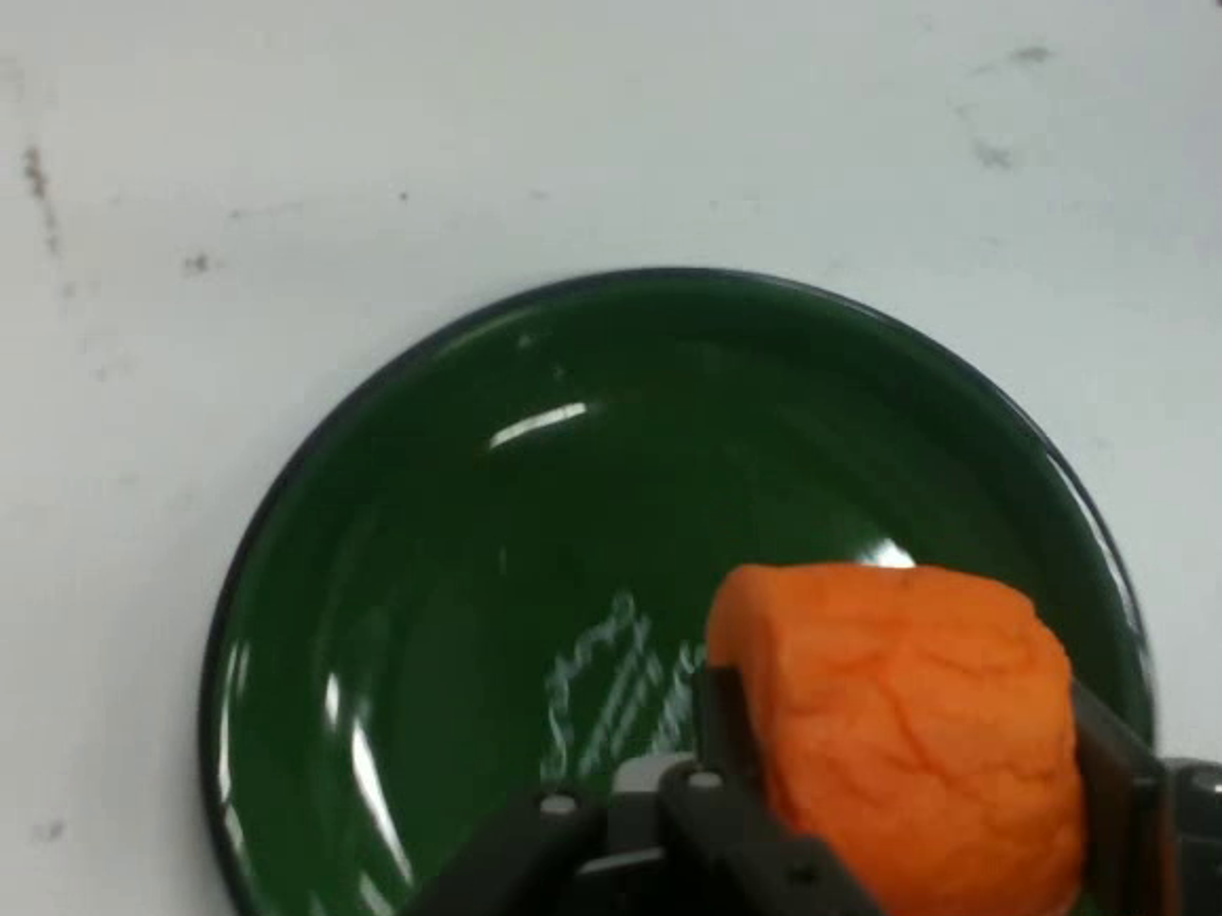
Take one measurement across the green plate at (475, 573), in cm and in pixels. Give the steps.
True size ≈ 21.3 cm
Edges: (202, 717), (1050, 446)
Size in the image = √((1050 − 202)² + (717 − 446)²) = 890 px
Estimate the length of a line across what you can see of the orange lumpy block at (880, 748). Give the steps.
True size ≈ 3.8 cm
Edges: (760, 748), (1073, 748)
Size in the image = 1073 − 760 = 313 px
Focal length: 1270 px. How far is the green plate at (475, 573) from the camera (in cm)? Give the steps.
Depth = focal length × true size / size in the image = 1270 × 21.3 / 890 = 30.4 cm
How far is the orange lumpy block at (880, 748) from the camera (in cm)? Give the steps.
Depth = focal length × true size / size in the image = 1270 × 3.8 / 313 = 15.4 cm
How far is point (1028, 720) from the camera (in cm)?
15.3
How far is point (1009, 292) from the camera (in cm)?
37.6
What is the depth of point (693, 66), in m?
0.40
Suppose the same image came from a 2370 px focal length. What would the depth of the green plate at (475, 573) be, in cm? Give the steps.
Depth = focal length × true size / size in the image = 2370 × 21.3 / 890 = 56.7 cm
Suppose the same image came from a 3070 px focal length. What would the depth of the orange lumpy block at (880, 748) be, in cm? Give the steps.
Depth = focal length × true size / size in the image = 3070 × 3.8 / 313 = 37.3 cm
